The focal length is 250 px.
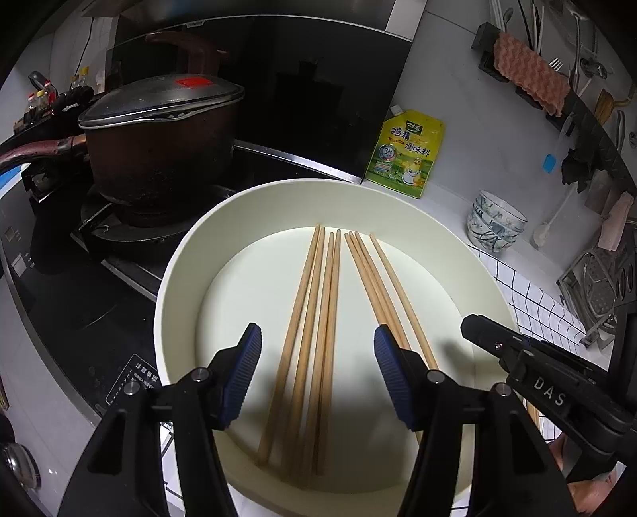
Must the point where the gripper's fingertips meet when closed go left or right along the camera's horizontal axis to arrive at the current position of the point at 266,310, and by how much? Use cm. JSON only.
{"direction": "left", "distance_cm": 4.1}

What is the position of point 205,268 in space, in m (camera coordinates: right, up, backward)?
(-0.090, -0.001, -0.179)

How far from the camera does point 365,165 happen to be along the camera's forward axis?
1.392ft

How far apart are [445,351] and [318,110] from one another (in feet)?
1.387

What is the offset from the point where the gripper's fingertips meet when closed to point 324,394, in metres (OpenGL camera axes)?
(0.005, -0.055, -0.023)

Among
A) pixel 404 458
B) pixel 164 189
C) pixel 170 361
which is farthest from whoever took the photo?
pixel 164 189

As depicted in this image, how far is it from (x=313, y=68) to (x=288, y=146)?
169 mm

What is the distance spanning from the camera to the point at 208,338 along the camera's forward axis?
16.2 cm

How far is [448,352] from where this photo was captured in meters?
0.204

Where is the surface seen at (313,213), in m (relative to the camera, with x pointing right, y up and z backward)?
(-0.005, 0.059, -0.262)

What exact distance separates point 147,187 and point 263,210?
0.387 feet

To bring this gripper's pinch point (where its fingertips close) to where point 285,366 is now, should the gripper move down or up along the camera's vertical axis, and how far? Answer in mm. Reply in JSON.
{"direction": "down", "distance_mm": 36}

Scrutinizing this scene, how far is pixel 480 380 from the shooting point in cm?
17.9

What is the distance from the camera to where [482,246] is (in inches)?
15.48

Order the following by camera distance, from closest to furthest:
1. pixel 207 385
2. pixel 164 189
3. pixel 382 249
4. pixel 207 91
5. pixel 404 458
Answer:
pixel 207 385 < pixel 404 458 < pixel 207 91 < pixel 164 189 < pixel 382 249

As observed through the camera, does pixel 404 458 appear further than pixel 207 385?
Yes

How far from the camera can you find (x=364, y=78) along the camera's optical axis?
1.028 feet

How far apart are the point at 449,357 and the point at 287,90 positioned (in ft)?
1.578

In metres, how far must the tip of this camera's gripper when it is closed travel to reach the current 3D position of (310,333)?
0.056

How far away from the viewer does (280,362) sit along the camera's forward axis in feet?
0.544

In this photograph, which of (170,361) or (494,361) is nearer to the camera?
(170,361)

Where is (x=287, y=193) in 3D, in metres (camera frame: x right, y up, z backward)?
(-0.030, 0.073, -0.232)

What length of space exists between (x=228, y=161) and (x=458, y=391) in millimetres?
291

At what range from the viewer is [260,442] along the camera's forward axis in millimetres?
122

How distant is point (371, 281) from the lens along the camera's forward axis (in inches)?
9.25

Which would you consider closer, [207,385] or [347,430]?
[207,385]

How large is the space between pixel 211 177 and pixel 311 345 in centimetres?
19.5
